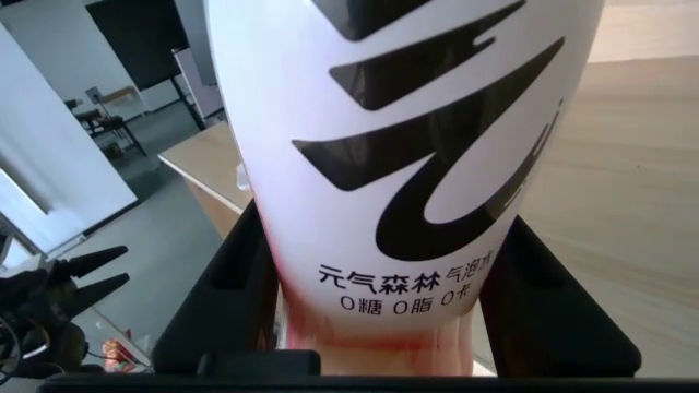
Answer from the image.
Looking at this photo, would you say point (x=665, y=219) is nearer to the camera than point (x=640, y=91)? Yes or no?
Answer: yes
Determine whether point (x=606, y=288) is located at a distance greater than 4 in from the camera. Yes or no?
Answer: yes
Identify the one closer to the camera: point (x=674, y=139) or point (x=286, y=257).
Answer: point (x=286, y=257)
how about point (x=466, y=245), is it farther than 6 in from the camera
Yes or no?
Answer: no
